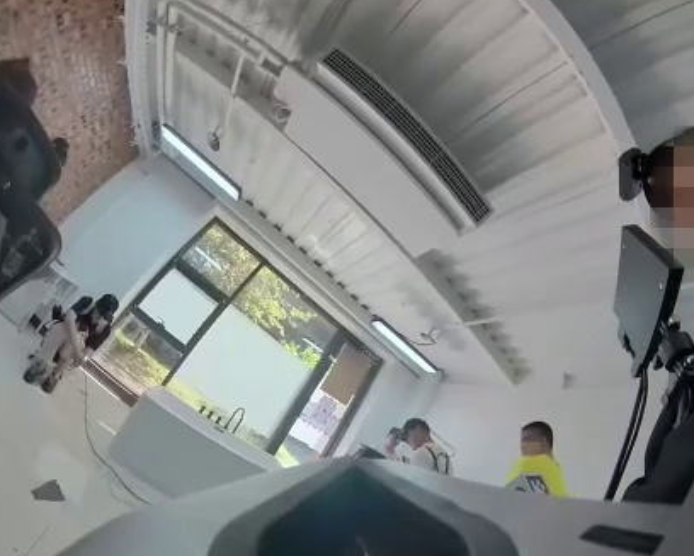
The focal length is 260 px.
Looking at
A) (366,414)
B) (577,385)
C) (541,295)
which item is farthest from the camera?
(366,414)

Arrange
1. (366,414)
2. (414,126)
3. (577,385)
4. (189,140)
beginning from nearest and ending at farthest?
(414,126) < (577,385) < (189,140) < (366,414)

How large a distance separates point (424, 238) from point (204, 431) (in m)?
3.44

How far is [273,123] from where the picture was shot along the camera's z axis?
308.1 centimetres

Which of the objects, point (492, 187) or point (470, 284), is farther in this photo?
point (470, 284)

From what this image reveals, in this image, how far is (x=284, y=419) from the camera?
4862 millimetres

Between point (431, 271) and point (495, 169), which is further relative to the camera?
point (431, 271)

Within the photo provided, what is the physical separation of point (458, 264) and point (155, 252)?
5242 mm

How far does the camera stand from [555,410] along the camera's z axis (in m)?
3.44

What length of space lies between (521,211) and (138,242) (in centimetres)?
599.9

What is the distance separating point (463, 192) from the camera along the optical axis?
2.28 meters

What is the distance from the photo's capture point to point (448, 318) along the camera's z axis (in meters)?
4.46

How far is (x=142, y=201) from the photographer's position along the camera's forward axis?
4.34 metres

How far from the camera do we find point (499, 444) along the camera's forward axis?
12.442 ft

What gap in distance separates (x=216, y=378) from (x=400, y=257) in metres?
4.14

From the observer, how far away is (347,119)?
233.3 cm

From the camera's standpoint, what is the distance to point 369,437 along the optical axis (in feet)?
17.40

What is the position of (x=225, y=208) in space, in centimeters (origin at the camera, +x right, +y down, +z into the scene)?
(-253.9, -151.9, 514.6)

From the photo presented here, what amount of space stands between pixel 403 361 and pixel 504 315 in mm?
3208

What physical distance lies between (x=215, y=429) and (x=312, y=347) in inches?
122.11

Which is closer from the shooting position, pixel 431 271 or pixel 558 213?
pixel 558 213

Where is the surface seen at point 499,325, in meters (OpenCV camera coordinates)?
(2.580, 0.739, 3.828)

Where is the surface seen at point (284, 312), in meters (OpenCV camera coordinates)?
(-1.410, 0.747, 5.642)
